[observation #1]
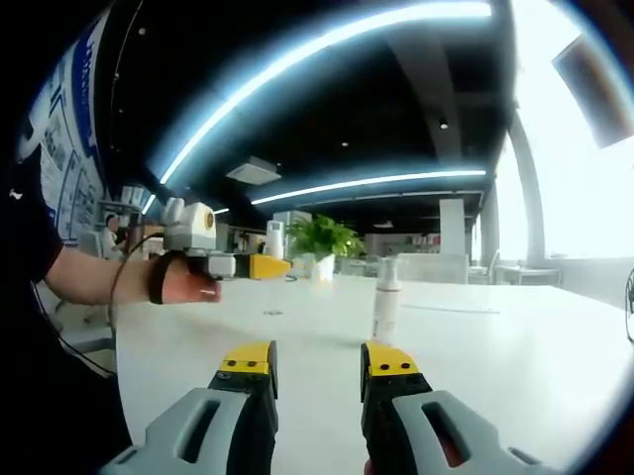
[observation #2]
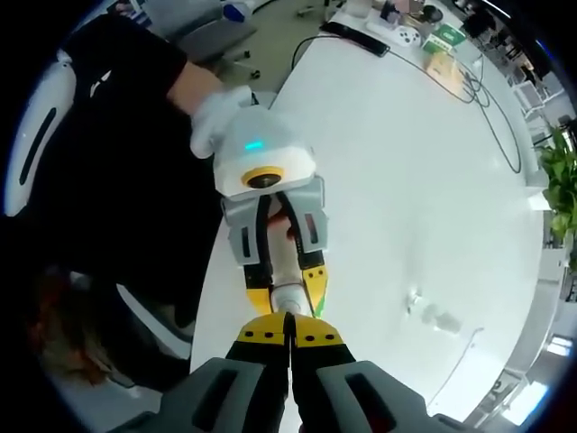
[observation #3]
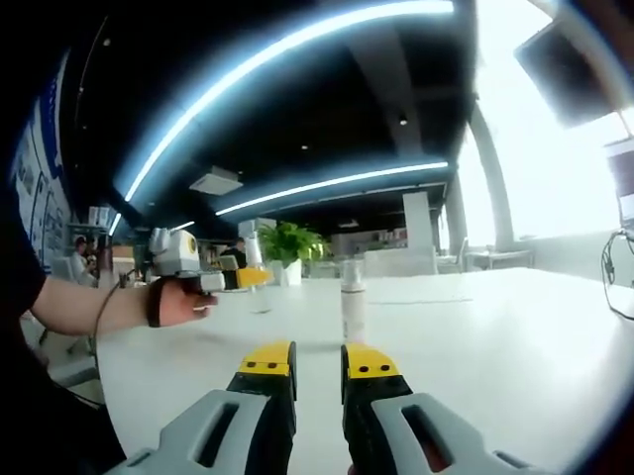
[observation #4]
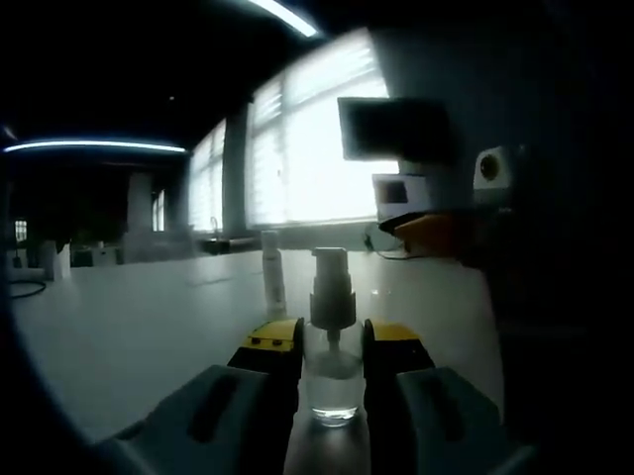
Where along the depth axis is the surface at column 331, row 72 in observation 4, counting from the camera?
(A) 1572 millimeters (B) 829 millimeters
(A) 1572 millimeters
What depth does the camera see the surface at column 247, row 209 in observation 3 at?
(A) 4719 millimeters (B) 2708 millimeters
(A) 4719 millimeters
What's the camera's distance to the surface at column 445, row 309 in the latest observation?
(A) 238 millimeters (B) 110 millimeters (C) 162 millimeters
(A) 238 millimeters
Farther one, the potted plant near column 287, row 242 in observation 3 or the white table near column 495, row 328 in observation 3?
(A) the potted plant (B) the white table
(A) the potted plant
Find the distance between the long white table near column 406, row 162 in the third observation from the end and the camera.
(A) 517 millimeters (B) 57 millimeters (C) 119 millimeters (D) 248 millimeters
(D) 248 millimeters
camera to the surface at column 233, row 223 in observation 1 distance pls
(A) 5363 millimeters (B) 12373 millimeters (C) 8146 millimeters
(A) 5363 millimeters
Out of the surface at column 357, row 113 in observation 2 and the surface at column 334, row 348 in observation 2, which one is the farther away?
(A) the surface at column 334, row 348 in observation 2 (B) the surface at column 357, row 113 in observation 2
(B) the surface at column 357, row 113 in observation 2
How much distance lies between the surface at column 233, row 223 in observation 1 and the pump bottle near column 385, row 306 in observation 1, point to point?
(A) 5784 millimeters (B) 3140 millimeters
(A) 5784 millimeters
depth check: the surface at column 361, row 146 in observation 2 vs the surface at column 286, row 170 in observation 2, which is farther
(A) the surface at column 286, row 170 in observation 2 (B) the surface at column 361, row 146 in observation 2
(B) the surface at column 361, row 146 in observation 2
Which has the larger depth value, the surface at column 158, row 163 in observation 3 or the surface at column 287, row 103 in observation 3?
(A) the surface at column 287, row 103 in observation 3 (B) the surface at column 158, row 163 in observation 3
(B) the surface at column 158, row 163 in observation 3
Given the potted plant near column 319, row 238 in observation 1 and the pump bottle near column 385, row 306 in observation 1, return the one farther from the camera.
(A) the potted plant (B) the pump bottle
(A) the potted plant
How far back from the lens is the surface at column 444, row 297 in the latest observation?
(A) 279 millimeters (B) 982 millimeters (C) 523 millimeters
(A) 279 millimeters
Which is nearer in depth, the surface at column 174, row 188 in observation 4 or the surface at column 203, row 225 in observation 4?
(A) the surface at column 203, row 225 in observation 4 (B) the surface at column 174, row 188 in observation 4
(A) the surface at column 203, row 225 in observation 4
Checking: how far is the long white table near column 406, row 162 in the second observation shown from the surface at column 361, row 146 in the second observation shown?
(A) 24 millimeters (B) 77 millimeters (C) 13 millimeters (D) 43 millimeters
(B) 77 millimeters
